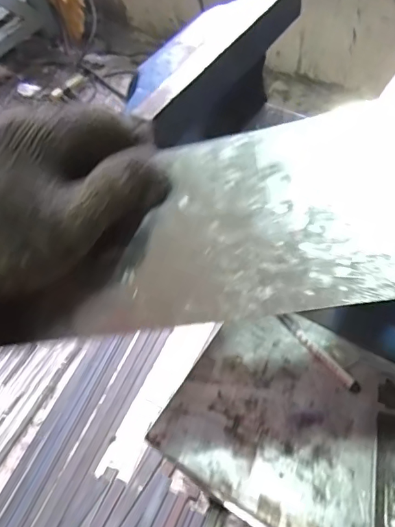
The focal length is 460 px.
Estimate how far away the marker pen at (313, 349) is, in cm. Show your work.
Opposite edges: (280, 314), (359, 392)
True size parallel to the image plane ≈ 12.8 cm
Size in the image = √((359 - 280)² + (392 - 314)²) = 111 px
Depth = focal length · true size / size in the image = 460 · 12.8 / 111 = 53.0 cm
